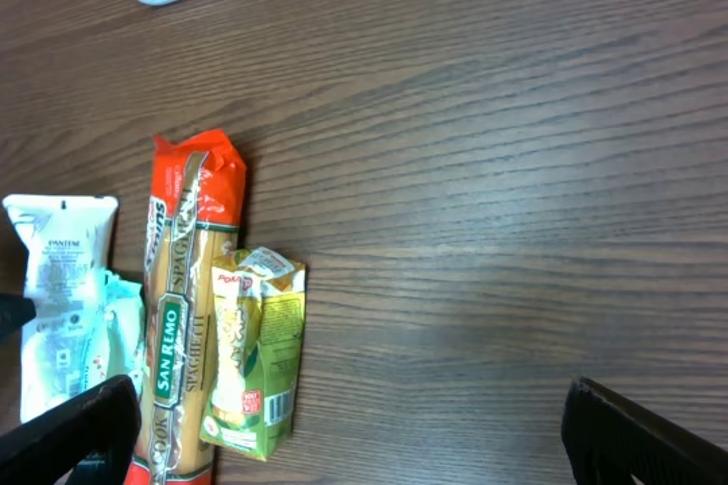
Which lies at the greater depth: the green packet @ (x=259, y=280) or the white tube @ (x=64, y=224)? white tube
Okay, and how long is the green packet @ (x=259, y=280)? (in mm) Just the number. 136
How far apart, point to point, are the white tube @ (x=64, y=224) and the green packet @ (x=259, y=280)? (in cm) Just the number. 18.2
